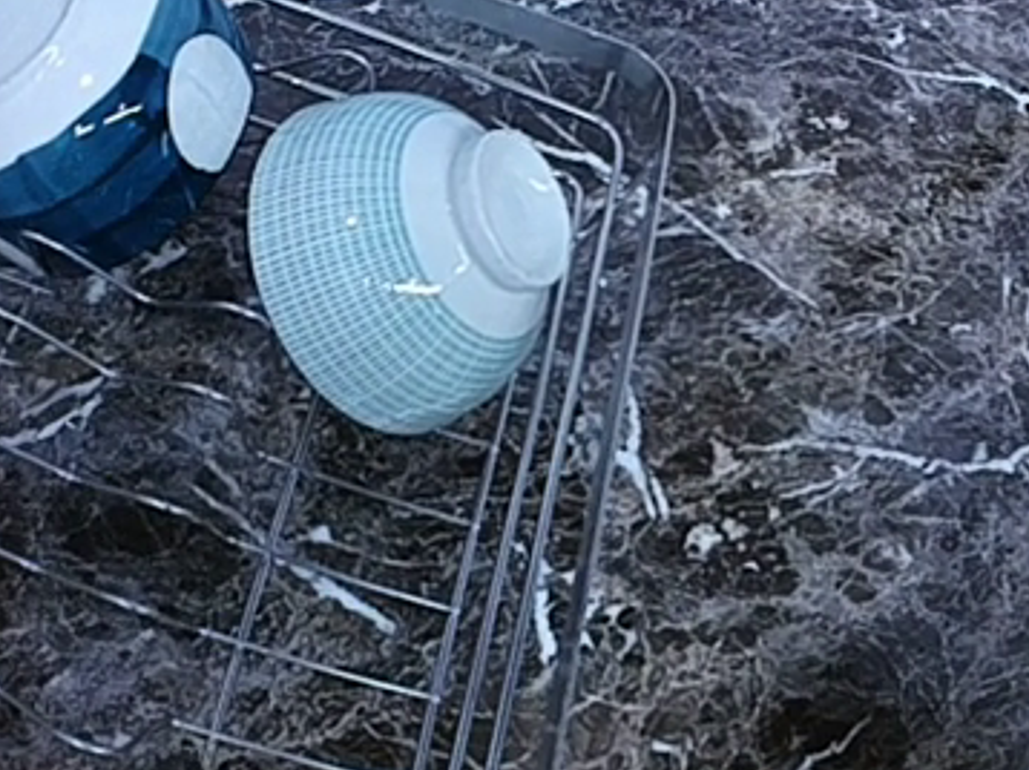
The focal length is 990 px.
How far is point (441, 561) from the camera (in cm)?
33.3
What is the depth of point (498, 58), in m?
0.462
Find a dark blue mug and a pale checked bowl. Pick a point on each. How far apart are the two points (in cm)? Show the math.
Dark blue mug: at (81, 104), depth ≈ 24.4 cm
Pale checked bowl: at (398, 262), depth ≈ 26.2 cm
Difference across the image ≈ 10.0 cm
Depth difference = 26.2 - 24.4 = 1.8 cm
Straight-line distance = √(difference across the image² + depth difference²) = √(10.0² + 1.8²) = 10.2 cm
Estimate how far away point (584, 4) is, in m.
0.502
